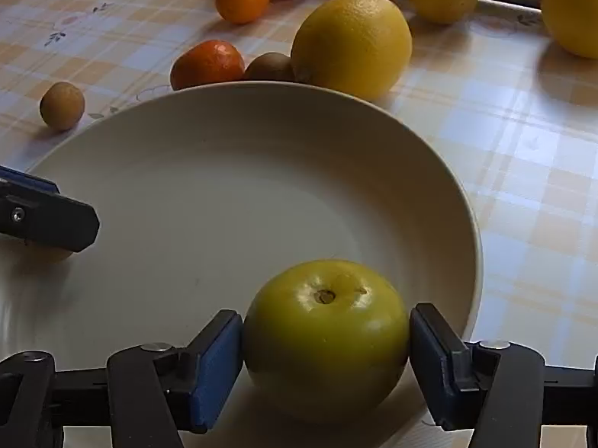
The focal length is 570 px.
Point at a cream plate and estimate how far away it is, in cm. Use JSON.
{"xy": [240, 189], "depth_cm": 24.5}
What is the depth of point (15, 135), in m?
0.303
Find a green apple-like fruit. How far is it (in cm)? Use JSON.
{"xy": [328, 326], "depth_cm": 12.3}
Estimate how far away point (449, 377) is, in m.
0.098
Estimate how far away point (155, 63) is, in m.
0.341
